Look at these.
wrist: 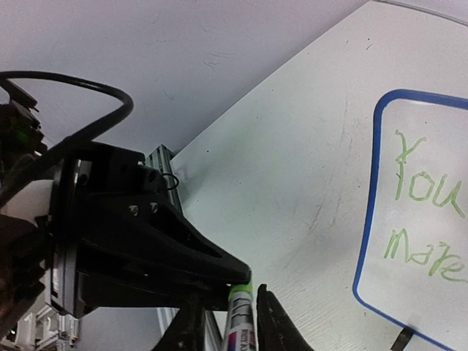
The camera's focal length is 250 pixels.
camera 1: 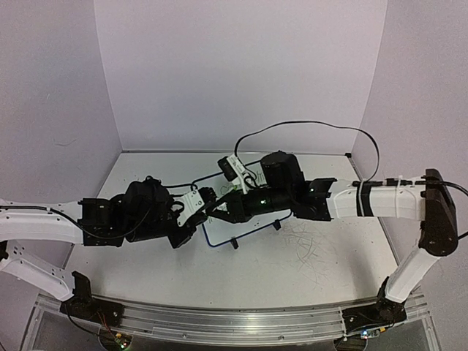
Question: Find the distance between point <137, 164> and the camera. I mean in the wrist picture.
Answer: 14.7 centimeters.

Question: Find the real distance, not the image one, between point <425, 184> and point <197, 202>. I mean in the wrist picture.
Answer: 40.3 centimeters.

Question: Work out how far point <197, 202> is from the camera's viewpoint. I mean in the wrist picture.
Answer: 48.3 centimeters.

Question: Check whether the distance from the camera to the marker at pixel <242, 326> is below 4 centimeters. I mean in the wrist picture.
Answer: No.

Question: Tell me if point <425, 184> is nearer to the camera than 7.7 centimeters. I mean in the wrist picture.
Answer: No.

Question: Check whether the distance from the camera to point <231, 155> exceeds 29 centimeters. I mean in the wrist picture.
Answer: Yes.

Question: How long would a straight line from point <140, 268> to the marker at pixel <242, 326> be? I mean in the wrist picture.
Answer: 5.8 centimeters.

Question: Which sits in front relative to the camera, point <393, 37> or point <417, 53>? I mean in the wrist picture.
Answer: Point <417, 53>.

